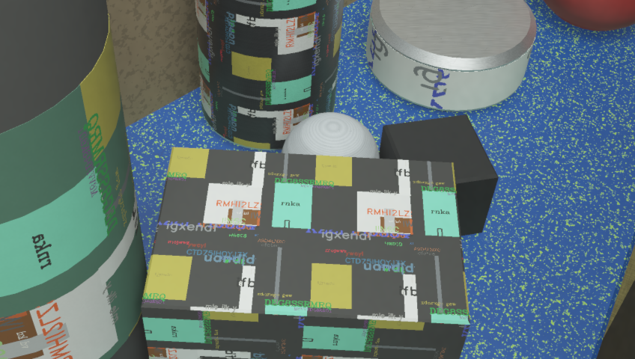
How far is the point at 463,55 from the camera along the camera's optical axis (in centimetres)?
42.4

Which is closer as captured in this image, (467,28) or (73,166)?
(73,166)

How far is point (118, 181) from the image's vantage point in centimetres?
25.9

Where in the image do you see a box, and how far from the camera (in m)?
(305, 259), 0.303 m

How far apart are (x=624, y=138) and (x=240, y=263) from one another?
234 millimetres

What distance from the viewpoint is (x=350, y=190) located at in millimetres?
326

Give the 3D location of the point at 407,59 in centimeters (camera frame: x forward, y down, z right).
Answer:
(42.9, -5.8, 4.4)

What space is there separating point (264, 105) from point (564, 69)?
7.00 inches

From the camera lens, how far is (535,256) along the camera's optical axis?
38.8 cm

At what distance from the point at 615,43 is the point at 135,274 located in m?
0.322

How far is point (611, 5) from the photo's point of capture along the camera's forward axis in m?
0.462

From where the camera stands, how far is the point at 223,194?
0.321 meters

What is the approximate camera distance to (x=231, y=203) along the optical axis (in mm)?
319

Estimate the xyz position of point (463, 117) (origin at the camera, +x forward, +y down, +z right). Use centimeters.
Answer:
(38.9, -2.8, 6.5)

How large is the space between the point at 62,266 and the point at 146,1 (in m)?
0.175

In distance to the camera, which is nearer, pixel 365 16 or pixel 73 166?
pixel 73 166

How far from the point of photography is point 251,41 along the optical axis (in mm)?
371

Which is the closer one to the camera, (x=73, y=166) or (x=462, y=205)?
(x=73, y=166)
